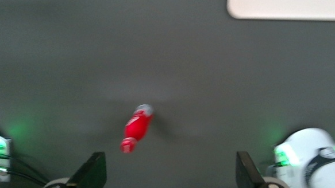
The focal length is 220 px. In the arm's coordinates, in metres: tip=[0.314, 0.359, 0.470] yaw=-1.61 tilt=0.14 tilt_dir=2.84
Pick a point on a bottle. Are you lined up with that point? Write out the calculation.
Bottle: pixel (137, 128)
Going straight down, the gripper lands at: (185, 54)
Error right in the picture ~ -0.118 m
Error up in the picture ~ -0.165 m
Picture right, in the arm's axes = (cos(yaw), sin(yaw)) = (cos(-1.61), sin(-1.61)) = (-0.039, -0.999)
Picture up, in the arm's axes = (-sin(yaw), cos(yaw)) = (0.999, -0.039)
Move = error right * picture right + error up * picture up = -0.118 * (-0.039, -0.999) + (-0.165) * (0.999, -0.039) = (-0.160, 0.124) m
Target = tip + move = (0.314, 0.359) + (-0.160, 0.124) = (0.154, 0.483) m
Distance to move = sqrt((-0.160)**2 + 0.124**2) = 0.202 m
Lined up (within 0.02 m)? 0.202 >= 0.02, so no
